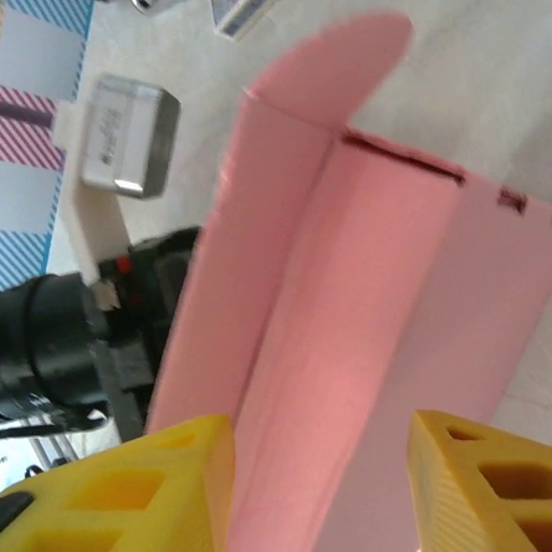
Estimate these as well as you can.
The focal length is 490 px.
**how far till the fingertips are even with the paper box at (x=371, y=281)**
3.7 centimetres

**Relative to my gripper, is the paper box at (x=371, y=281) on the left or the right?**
right

